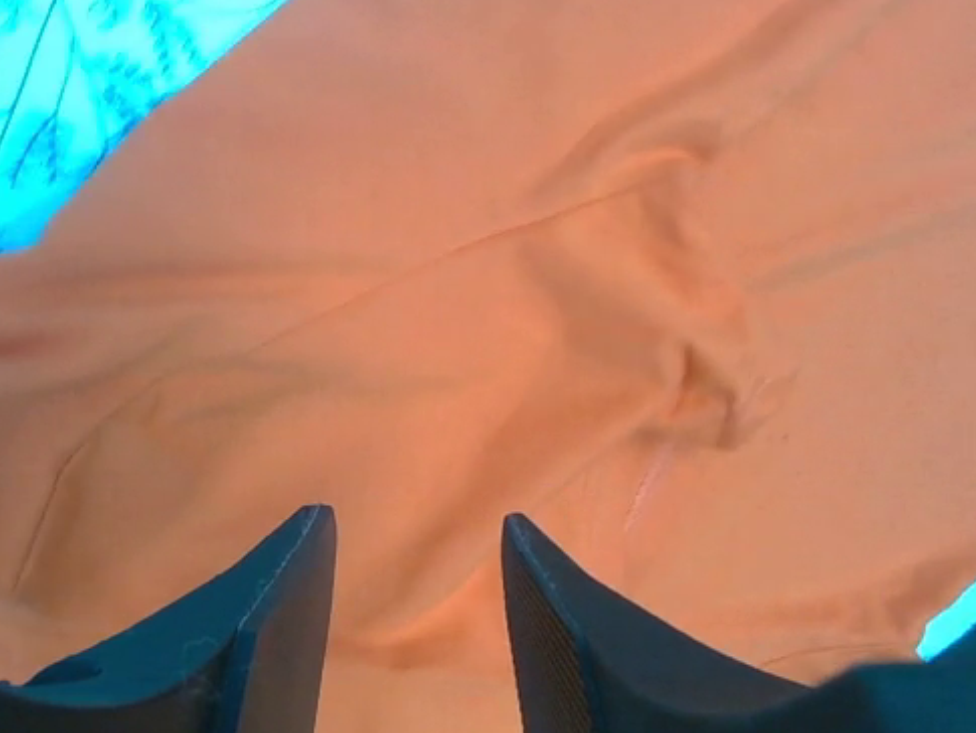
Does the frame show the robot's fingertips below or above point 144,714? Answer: Above
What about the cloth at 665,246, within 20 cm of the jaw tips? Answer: Yes
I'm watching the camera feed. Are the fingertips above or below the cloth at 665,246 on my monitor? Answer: Below
